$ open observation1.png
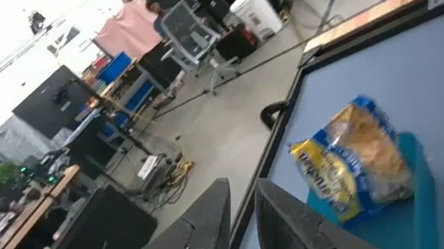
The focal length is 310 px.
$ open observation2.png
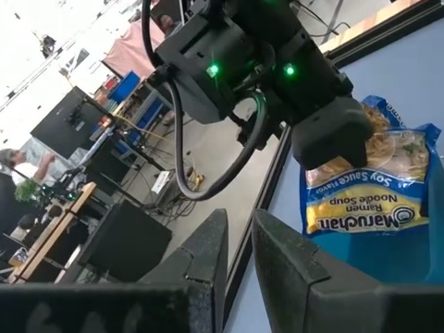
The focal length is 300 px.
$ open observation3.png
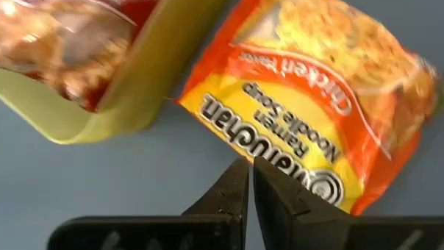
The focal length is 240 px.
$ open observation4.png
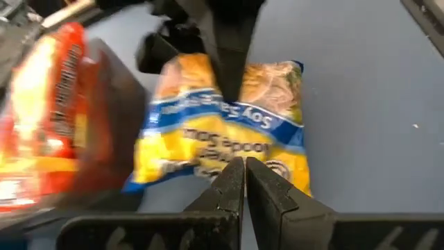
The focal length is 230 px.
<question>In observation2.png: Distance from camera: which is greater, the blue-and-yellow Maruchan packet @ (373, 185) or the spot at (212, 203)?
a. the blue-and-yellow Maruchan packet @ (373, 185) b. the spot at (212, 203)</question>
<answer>b. the spot at (212, 203)</answer>
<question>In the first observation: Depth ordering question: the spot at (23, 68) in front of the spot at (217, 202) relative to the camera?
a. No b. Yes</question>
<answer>a. No</answer>
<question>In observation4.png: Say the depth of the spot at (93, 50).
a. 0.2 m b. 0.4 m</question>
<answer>a. 0.2 m</answer>
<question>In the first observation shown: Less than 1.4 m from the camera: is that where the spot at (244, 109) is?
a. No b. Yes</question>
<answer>a. No</answer>
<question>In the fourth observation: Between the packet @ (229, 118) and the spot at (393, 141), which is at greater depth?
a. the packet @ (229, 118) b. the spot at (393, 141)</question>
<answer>b. the spot at (393, 141)</answer>
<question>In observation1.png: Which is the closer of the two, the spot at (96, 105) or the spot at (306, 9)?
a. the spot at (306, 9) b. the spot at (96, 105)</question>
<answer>b. the spot at (96, 105)</answer>
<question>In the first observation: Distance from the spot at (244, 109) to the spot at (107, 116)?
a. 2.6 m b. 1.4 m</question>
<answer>b. 1.4 m</answer>
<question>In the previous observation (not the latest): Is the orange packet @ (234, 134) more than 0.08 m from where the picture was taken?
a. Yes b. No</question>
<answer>a. Yes</answer>
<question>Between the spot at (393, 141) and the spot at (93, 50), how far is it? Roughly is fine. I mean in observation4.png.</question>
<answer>0.3 m</answer>
